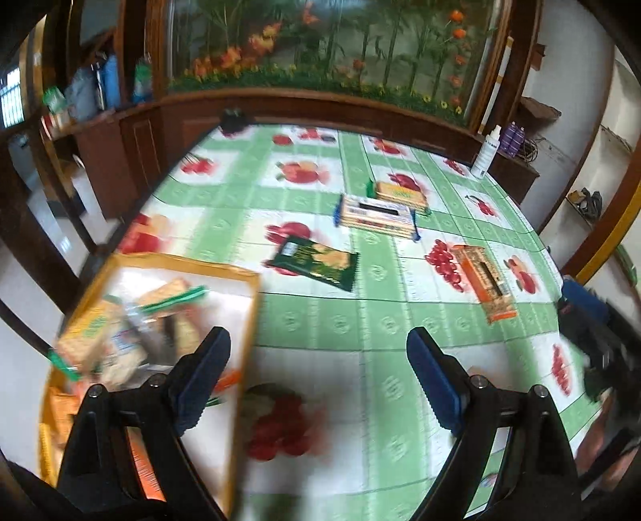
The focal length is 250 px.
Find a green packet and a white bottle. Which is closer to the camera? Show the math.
Green packet: at (301, 255), depth ~ 27.2 cm
White bottle: at (492, 140), depth ~ 46.8 cm
Depths: 27.2 < 46.8
Closer: green packet
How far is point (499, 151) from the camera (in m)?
1.04
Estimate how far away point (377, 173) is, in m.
0.45
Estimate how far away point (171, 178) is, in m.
0.34
